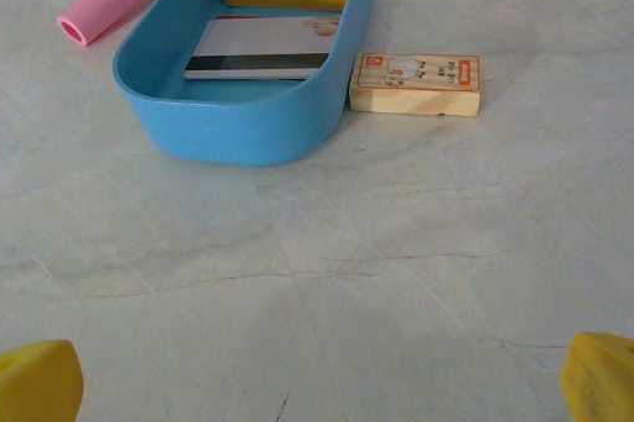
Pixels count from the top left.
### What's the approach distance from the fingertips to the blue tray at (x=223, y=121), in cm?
about 11.7 centimetres

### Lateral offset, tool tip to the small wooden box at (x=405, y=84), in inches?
right: 1.6 inches

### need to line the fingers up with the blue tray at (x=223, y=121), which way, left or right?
left

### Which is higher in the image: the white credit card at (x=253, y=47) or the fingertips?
the white credit card at (x=253, y=47)

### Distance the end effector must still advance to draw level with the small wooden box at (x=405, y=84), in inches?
about 6.2 inches

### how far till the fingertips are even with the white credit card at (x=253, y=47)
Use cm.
about 21.1 centimetres

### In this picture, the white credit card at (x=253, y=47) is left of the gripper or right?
left

